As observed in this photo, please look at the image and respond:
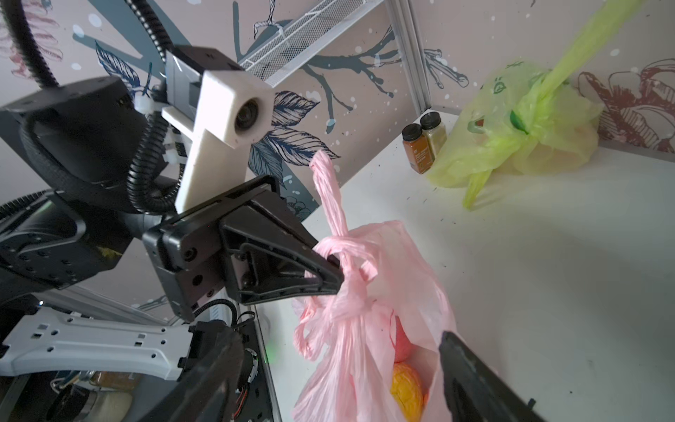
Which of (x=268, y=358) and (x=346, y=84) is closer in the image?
(x=268, y=358)

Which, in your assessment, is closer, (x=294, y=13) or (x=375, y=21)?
(x=294, y=13)

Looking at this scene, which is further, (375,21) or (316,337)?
(375,21)

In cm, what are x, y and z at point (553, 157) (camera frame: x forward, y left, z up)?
(33.2, -30.1, 6.7)

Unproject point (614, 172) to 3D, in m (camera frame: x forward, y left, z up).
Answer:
(0.382, -0.446, 0.054)

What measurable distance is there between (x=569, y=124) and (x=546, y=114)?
37 millimetres

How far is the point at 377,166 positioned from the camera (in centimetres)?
68.1

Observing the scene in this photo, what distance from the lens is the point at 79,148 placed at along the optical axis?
5.84 inches

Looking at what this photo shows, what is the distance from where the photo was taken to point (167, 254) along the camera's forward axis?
0.436 feet

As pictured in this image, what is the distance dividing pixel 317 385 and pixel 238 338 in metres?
0.08

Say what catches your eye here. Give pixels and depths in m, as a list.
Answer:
- peach [405, 387]: 0.301 m
- knot [340, 252]: 0.142 m

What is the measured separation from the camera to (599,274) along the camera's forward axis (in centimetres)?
31.7

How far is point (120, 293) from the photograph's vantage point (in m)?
0.62

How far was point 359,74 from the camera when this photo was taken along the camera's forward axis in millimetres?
656

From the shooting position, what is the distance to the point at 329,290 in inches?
5.81

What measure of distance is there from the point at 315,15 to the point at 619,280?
659 mm

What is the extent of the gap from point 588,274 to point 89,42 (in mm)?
860

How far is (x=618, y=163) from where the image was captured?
0.39 metres
